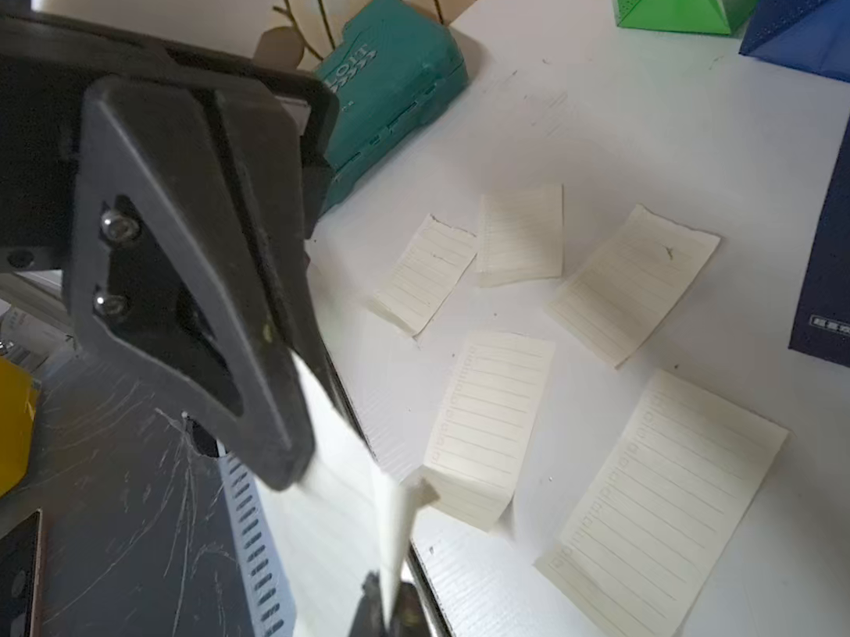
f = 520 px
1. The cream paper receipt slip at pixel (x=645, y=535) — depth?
29.3 centimetres
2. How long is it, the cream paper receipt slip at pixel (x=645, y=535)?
13.8 centimetres
